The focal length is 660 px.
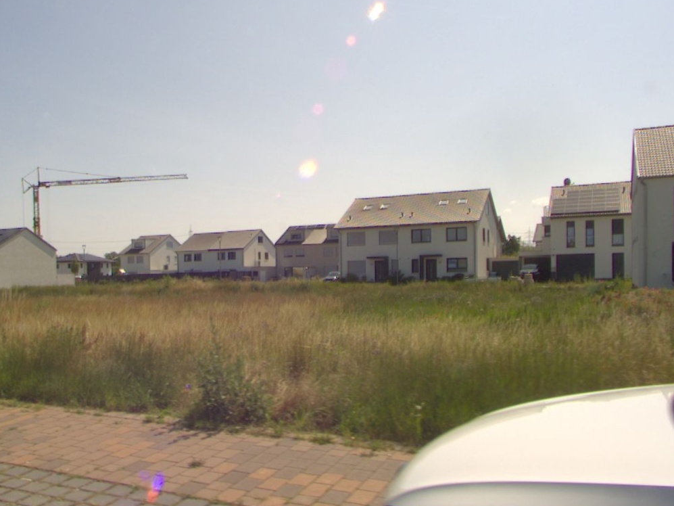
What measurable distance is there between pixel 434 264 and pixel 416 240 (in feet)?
17.5

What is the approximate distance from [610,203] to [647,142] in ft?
71.4

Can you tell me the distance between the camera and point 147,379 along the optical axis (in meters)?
7.33

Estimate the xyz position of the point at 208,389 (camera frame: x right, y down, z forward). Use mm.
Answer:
(-1248, 1279, 6307)

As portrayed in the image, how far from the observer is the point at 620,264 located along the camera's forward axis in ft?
205

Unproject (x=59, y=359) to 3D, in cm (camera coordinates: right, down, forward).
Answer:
(-337, 124, 764)

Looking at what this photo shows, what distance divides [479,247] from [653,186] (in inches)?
1138

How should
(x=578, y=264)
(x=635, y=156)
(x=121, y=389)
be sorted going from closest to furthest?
(x=121, y=389) < (x=635, y=156) < (x=578, y=264)

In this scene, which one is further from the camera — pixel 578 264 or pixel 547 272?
pixel 547 272

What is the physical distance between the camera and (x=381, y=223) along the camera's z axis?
69.6 meters

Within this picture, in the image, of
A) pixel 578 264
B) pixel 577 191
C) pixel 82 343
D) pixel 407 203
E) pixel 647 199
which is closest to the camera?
pixel 82 343

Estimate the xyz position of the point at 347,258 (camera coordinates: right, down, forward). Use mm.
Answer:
(903, 579, 71092)

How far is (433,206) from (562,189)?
39.6 ft

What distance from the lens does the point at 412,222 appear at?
68.5 meters

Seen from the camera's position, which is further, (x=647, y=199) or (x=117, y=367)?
(x=647, y=199)

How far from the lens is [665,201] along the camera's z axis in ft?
127

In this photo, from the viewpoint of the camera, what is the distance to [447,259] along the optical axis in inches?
2665

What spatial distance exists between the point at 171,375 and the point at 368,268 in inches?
2489

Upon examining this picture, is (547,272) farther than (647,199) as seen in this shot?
Yes

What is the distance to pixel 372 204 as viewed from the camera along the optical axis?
75354 millimetres

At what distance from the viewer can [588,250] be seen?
6336cm

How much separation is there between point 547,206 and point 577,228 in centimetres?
529

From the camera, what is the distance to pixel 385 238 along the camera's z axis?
6977 cm
